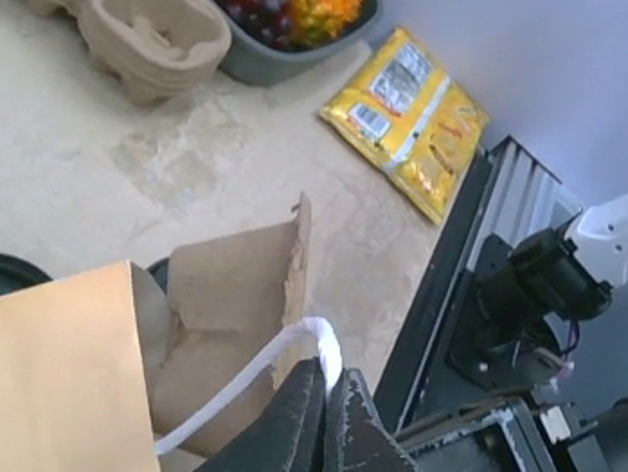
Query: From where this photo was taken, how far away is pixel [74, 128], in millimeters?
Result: 576 mm from the camera.
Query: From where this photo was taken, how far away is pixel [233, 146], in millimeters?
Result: Looks like 657 mm.
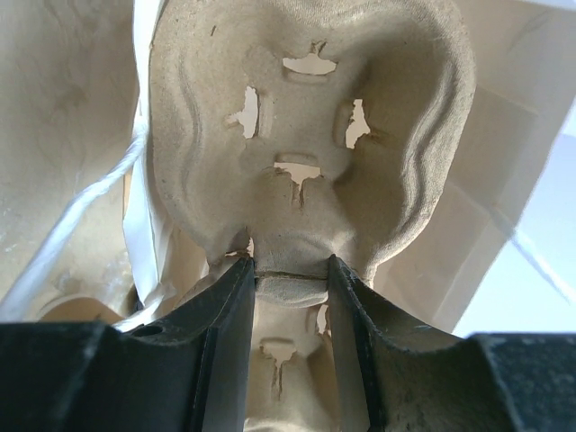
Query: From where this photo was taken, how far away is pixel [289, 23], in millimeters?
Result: 109 mm from the camera.
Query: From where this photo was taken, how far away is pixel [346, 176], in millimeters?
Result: Looks like 156 mm.
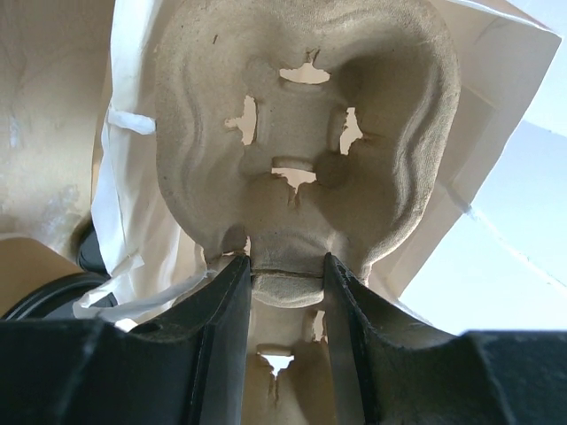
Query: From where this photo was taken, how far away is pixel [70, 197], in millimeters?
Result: 308 mm from the camera.
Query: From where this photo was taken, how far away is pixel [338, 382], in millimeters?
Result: Looks like 102 mm.
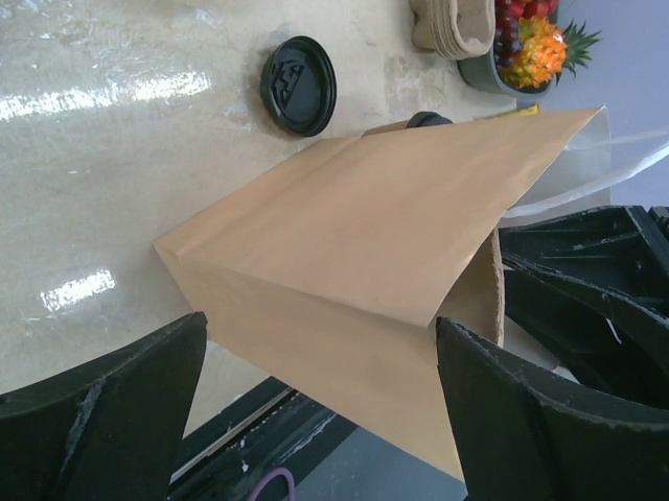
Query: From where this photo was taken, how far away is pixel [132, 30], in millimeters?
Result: 299 mm from the camera.
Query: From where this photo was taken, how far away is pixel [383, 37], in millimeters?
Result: Looks like 489 mm.
